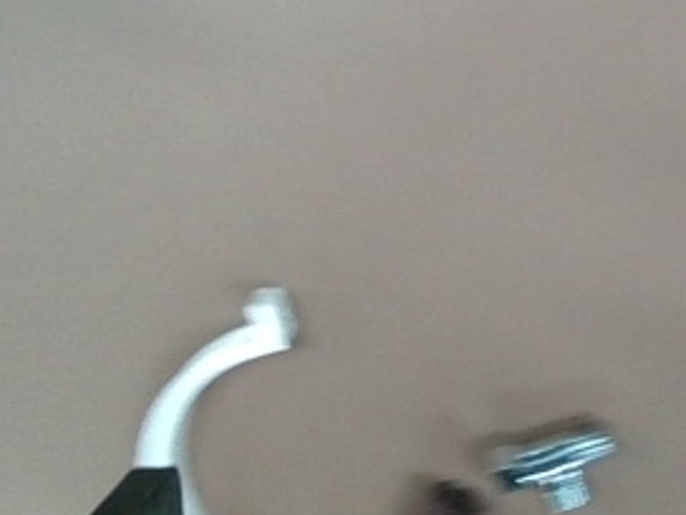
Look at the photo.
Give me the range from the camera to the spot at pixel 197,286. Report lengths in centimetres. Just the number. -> 53.3
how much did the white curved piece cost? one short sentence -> I can't tell its cost from the photo.
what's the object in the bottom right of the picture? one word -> Fitting
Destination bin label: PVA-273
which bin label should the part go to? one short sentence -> It should go to the bin labelled PVA-273.
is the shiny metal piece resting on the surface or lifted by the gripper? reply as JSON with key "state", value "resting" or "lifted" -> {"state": "resting"}
